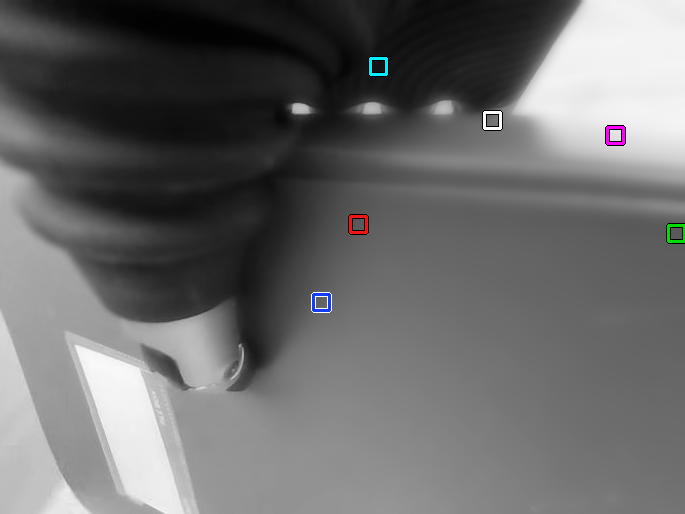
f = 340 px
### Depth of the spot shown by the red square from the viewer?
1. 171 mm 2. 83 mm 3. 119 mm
2

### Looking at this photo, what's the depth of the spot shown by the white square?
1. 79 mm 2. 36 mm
1

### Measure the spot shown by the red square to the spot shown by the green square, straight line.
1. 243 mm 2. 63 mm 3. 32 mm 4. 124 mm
2

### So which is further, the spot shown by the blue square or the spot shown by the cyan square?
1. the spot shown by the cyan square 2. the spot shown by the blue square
2

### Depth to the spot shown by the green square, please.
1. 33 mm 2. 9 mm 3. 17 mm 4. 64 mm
4

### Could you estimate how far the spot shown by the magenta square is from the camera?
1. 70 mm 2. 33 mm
1

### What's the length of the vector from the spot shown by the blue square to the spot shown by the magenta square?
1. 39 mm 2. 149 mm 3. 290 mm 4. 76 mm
4

